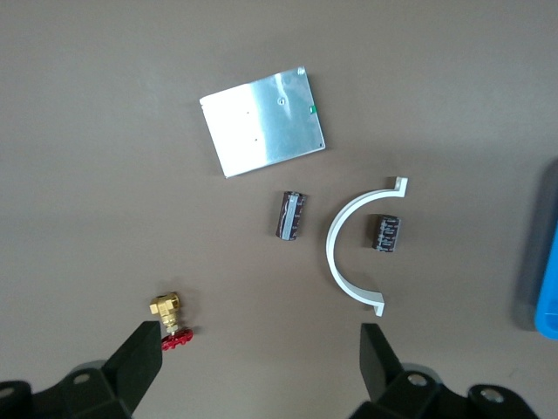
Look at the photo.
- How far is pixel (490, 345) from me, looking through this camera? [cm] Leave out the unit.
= 52.1
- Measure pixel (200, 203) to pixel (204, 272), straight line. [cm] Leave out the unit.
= 10.3
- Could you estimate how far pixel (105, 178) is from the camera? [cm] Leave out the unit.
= 46.3
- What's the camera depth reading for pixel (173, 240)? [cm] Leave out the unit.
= 48.4
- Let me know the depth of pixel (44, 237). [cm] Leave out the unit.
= 48.3
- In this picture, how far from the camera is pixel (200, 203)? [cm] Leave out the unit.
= 47.1
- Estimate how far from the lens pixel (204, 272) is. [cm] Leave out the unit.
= 49.6
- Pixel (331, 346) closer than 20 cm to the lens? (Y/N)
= N
